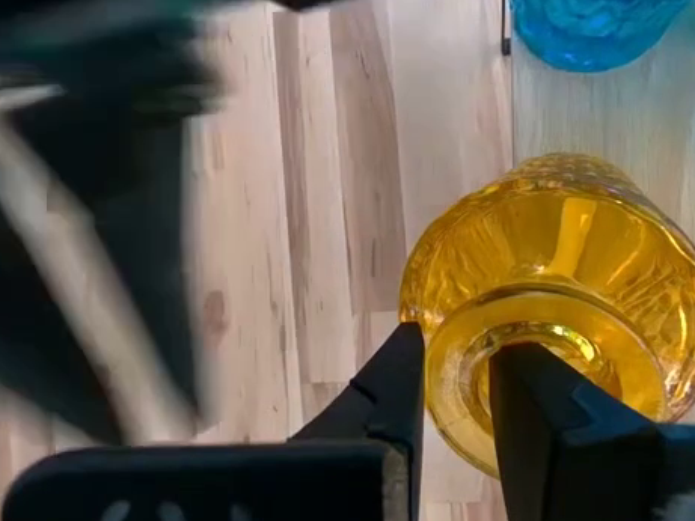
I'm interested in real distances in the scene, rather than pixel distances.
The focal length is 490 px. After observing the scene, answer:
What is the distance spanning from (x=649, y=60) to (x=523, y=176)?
0.112 metres

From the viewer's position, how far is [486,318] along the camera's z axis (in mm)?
95

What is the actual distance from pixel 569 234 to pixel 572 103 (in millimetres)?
107

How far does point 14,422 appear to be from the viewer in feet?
1.468

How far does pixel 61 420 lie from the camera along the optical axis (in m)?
0.103

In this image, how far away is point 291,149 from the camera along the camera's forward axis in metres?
0.372

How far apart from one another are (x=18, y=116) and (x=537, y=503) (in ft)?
0.295

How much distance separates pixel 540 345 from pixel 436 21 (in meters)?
0.312

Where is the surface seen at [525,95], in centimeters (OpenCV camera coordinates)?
(7.0, -6.5, 18.4)

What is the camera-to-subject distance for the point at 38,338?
101 millimetres

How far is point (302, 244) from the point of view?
369mm

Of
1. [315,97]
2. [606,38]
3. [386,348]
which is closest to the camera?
[386,348]

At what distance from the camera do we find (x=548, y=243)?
9.8 cm

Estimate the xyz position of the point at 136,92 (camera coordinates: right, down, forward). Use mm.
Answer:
(-31, -25, 75)

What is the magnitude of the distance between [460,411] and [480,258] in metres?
0.033

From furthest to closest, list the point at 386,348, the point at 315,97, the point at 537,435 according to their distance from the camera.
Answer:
the point at 315,97 → the point at 386,348 → the point at 537,435

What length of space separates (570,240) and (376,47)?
11.71 inches

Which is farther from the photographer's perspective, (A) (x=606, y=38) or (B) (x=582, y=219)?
(A) (x=606, y=38)

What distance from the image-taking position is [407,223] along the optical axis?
1.133 ft

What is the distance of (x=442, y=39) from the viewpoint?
33.7cm

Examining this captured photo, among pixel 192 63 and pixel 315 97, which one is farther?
pixel 315 97

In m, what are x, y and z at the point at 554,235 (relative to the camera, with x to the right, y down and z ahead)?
(0.043, -0.005, 0.097)

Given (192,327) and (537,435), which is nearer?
(537,435)
